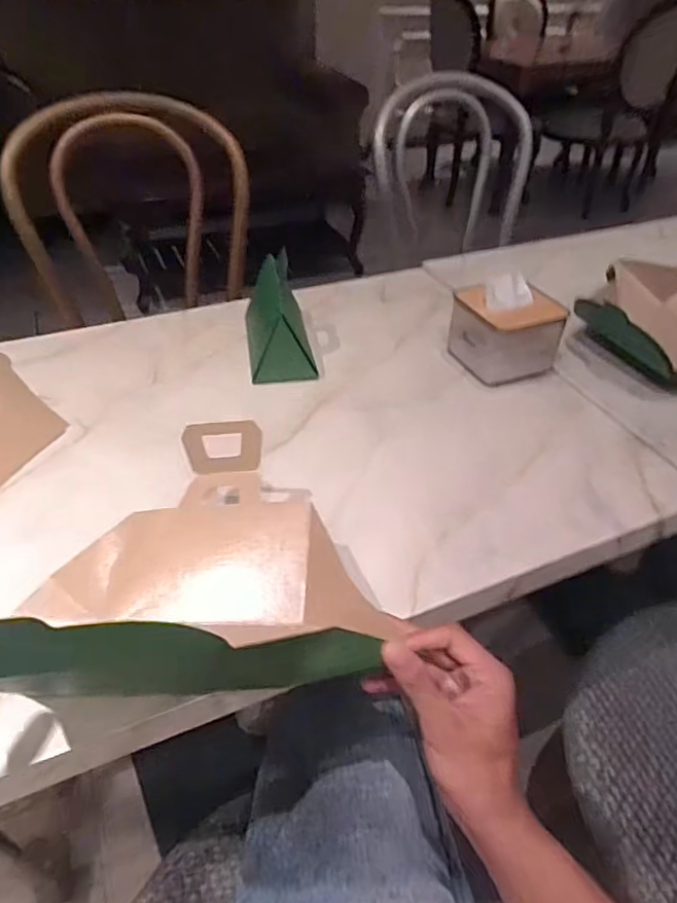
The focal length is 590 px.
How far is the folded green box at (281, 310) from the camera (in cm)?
76.3
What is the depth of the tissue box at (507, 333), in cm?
75.3
